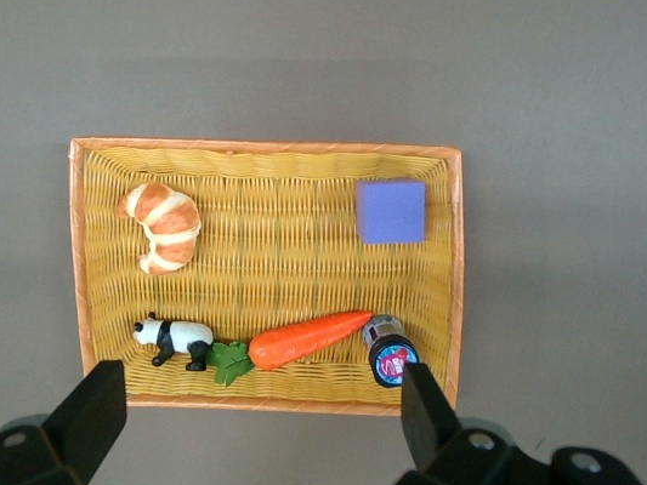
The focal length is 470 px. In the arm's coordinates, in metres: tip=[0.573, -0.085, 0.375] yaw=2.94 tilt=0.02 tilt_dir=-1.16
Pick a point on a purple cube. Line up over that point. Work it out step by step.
Purple cube: pixel (390, 206)
Spot straight below the gripper: (288, 244)
Gap right in the picture ~ 0.104 m
Gap up in the picture ~ 0.044 m
Picture right, in the arm's axes = (cos(yaw), sin(yaw)) = (cos(2.94), sin(2.94)) = (-0.980, 0.200)
Picture up, in the arm's axes = (-sin(yaw), cos(yaw)) = (-0.200, -0.980)
Move = gap right * picture right + gap up * picture up = 0.104 * (-0.980, 0.200) + 0.044 * (-0.200, -0.980) = (-0.111, -0.022) m
Goal = tip + move = (0.573, -0.085) + (-0.111, -0.022) = (0.462, -0.107) m
Length of the move = sqrt((-0.111)**2 + (-0.022)**2) = 0.113 m
Lined up already (within 0.02 m)? 0.113 >= 0.02, so no
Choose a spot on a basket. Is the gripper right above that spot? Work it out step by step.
Basket: pixel (282, 258)
Spot straight below the gripper: (288, 244)
Gap right in the picture ~ -0.007 m
Gap up in the picture ~ -0.018 m
Picture right, in the arm's axes = (cos(yaw), sin(yaw)) = (cos(2.94), sin(2.94)) = (-0.980, 0.200)
Picture up, in the arm's axes = (-sin(yaw), cos(yaw)) = (-0.200, -0.980)
Move = gap right * picture right + gap up * picture up = -0.007 * (-0.980, 0.200) + (-0.018) * (-0.200, -0.980) = (0.010, 0.016) m
Goal = tip + move = (0.573, -0.085) + (0.010, 0.016) = (0.583, -0.069) m
Length of the move = sqrt(0.010**2 + 0.016**2) = 0.019 m
Lined up (within 0.02 m)? 0.019 < 0.02, so yes
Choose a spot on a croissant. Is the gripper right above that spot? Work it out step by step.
Croissant: pixel (169, 216)
Spot straight below the gripper: (288, 244)
Gap right in the picture ~ -0.121 m
Gap up in the picture ~ 0.038 m
Picture right, in the arm's axes = (cos(yaw), sin(yaw)) = (cos(2.94), sin(2.94)) = (-0.980, 0.200)
Picture up, in the arm's axes = (-sin(yaw), cos(yaw)) = (-0.200, -0.980)
Move = gap right * picture right + gap up * picture up = -0.121 * (-0.980, 0.200) + 0.038 * (-0.200, -0.980) = (0.111, -0.061) m
Goal = tip + move = (0.573, -0.085) + (0.111, -0.061) = (0.684, -0.146) m
Length of the move = sqrt(0.111**2 + (-0.061)**2) = 0.127 m
Lined up (within 0.02 m)? 0.127 >= 0.02, so no
